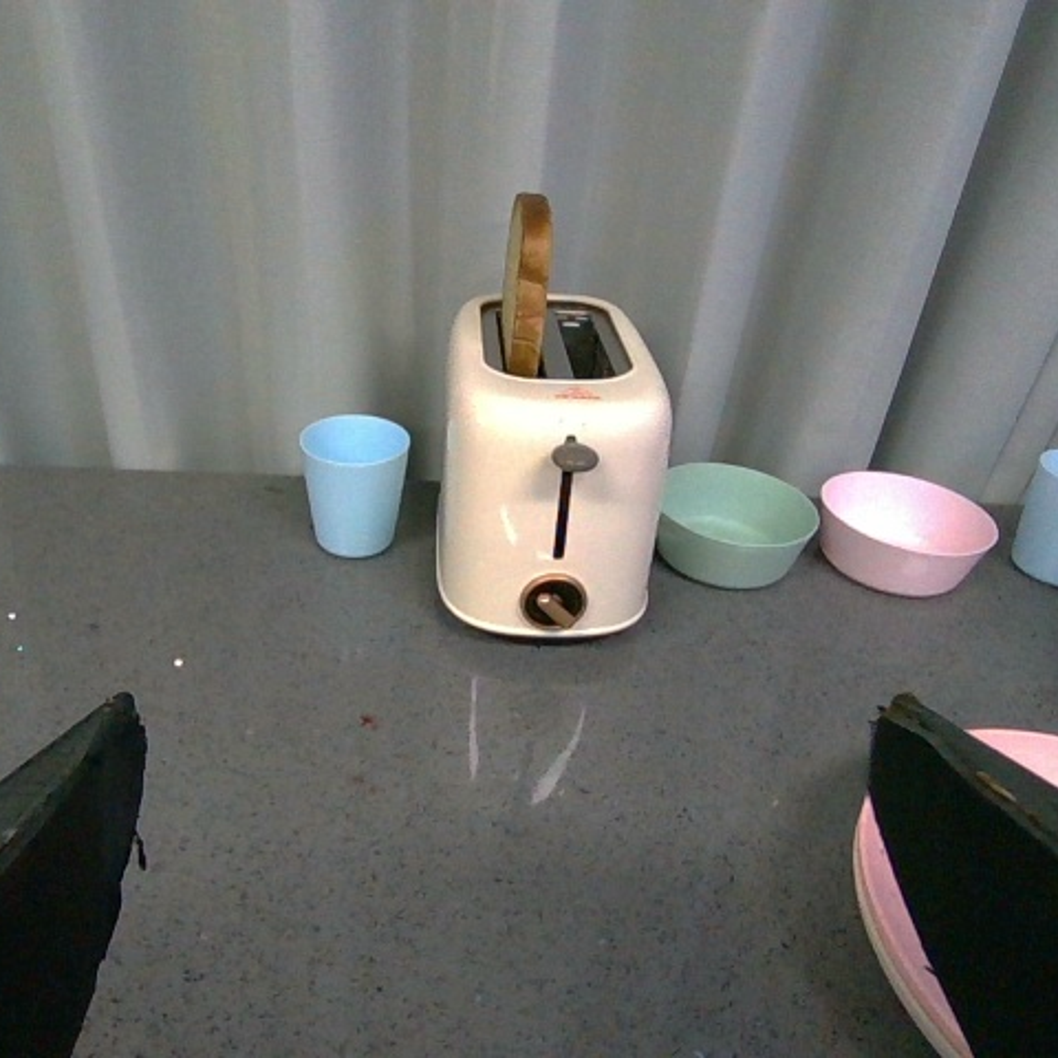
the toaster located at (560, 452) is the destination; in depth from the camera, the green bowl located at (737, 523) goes closer
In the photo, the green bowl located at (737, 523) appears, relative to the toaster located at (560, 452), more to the right.
